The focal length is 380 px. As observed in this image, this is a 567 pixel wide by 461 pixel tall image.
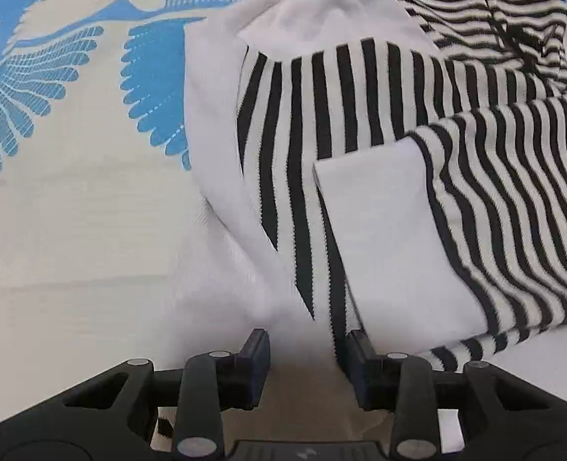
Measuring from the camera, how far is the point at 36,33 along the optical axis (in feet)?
0.814

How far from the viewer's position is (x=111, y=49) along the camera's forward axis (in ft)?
0.766

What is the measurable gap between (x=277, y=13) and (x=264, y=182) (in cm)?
13.3

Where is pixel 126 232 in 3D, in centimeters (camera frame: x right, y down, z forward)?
(-8.4, 0.0, 18.8)

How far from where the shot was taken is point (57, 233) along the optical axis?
0.188m

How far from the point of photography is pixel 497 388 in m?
0.077

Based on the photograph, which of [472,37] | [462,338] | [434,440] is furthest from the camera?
[472,37]

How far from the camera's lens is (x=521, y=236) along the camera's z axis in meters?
0.176

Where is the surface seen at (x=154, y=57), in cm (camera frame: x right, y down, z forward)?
(-9.1, -12.1, 23.0)

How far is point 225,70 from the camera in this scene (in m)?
0.208

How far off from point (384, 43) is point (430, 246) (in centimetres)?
12.2

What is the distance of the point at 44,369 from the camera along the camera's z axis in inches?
6.42

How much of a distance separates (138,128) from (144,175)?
3.4cm

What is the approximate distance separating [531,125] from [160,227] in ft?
0.738

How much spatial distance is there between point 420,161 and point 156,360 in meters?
0.168

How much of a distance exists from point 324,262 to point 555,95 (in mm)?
202

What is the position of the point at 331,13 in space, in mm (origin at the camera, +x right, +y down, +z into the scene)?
(31, -152, 229)

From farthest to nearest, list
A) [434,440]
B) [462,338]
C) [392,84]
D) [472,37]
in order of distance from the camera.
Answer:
[472,37], [392,84], [462,338], [434,440]

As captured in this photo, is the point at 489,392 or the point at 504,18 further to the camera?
the point at 504,18

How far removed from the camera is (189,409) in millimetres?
72

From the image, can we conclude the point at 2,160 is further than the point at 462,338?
Yes

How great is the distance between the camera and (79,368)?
164mm

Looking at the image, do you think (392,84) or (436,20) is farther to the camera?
(436,20)
